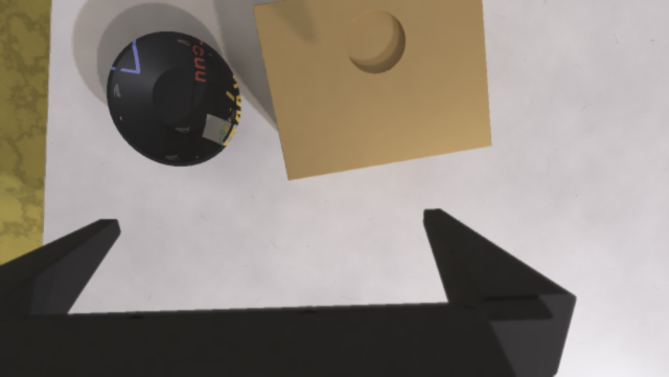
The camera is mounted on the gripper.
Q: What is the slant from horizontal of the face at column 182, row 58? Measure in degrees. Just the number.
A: 42
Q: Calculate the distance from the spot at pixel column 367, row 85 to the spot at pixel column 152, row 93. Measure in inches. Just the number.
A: 6
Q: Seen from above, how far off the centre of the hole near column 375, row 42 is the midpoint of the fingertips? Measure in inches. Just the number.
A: 3
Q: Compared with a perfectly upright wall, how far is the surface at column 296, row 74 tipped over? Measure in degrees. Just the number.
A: 90
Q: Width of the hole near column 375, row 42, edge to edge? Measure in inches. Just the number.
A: 1
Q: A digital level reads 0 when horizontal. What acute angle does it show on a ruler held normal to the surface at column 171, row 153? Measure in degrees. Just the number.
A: 45
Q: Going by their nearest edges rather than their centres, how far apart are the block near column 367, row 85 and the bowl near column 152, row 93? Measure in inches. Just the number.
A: 1
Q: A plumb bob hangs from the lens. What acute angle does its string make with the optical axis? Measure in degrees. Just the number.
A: 16
